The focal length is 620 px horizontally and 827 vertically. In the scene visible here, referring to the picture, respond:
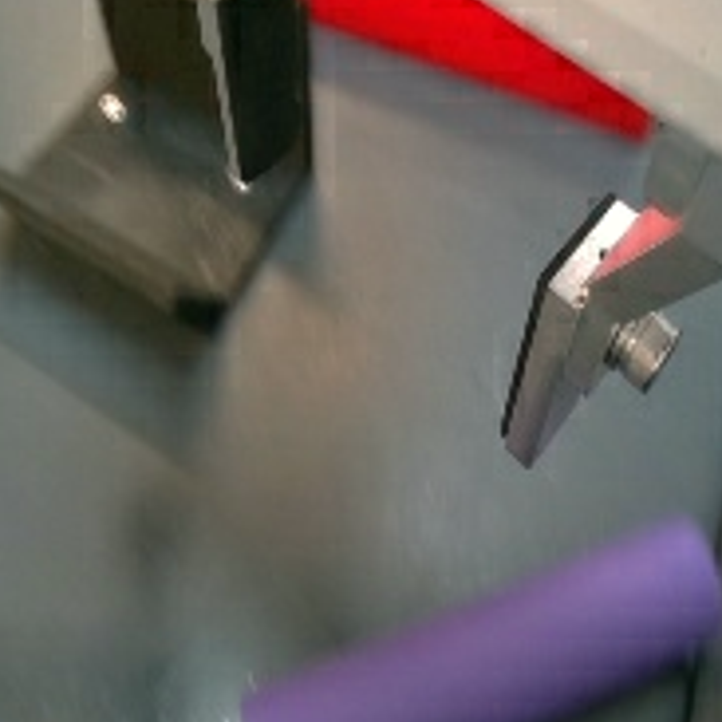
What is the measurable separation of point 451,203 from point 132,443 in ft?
0.56

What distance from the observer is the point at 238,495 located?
0.23 meters

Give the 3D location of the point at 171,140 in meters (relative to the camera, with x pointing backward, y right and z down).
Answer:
(-0.304, -0.093, -0.082)

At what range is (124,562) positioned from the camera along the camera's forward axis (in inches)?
8.61

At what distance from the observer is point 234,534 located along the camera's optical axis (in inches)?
8.86

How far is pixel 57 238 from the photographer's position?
23.8cm

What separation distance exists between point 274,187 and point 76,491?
0.439ft

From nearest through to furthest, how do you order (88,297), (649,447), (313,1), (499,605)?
(499,605)
(649,447)
(88,297)
(313,1)

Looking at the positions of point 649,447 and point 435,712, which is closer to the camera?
point 435,712

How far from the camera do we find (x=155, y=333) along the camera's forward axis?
262 millimetres

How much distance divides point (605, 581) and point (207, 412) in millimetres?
153

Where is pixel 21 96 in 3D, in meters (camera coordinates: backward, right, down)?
(-0.326, -0.180, -0.105)

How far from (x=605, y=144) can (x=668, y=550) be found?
7.37 inches

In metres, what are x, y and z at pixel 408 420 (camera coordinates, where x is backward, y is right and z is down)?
(-0.248, 0.019, 0.018)

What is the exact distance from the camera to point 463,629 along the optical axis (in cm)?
18.3

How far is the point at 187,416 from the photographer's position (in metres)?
0.24

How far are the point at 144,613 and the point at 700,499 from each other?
0.21 meters

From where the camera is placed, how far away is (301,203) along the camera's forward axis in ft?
0.98

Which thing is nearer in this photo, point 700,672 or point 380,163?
point 700,672

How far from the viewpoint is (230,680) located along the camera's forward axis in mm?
202

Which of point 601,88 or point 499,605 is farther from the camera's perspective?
point 601,88

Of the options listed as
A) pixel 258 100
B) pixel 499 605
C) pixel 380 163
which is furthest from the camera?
pixel 380 163

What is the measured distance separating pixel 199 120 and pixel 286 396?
128mm
